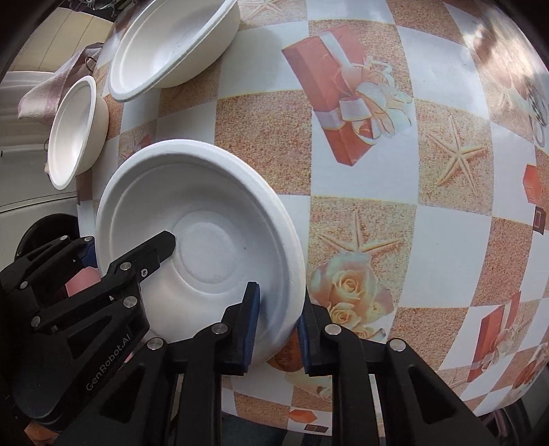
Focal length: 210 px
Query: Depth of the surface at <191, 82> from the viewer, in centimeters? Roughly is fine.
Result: approx. 13 cm
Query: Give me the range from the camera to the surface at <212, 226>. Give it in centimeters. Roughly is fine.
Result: approx. 14 cm
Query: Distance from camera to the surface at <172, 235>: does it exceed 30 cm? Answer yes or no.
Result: no
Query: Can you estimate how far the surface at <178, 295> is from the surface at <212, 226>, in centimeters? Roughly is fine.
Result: approx. 6 cm
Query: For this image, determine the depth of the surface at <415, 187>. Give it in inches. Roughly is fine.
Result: approx. 4 in
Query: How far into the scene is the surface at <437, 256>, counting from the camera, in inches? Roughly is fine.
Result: approx. 4 in
